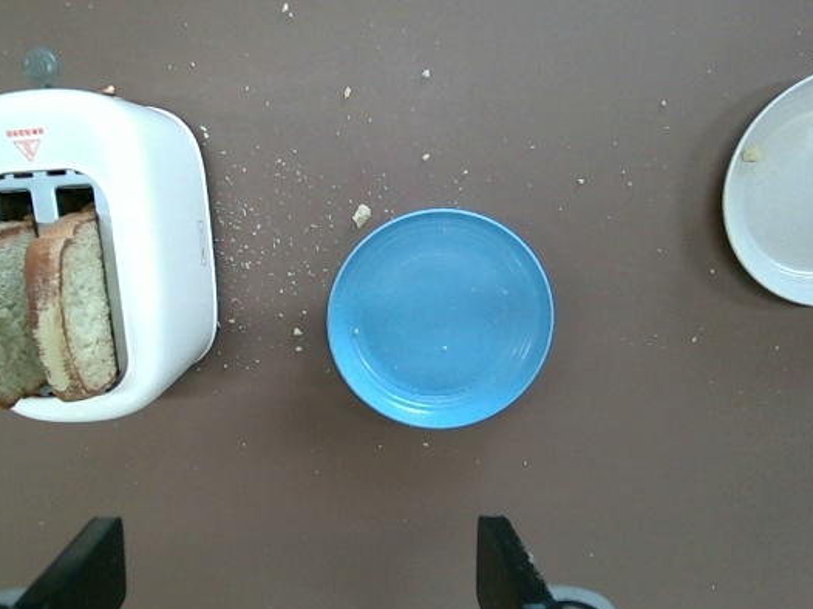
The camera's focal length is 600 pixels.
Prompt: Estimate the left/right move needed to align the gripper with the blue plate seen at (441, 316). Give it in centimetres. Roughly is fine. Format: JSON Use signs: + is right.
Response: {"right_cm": 10}

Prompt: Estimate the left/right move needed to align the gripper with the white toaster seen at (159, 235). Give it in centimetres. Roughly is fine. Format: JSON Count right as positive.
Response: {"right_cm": -11}

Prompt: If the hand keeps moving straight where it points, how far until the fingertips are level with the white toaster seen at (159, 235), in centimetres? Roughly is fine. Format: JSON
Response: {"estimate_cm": 25}

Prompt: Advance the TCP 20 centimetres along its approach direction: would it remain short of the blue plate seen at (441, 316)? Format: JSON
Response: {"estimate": true}

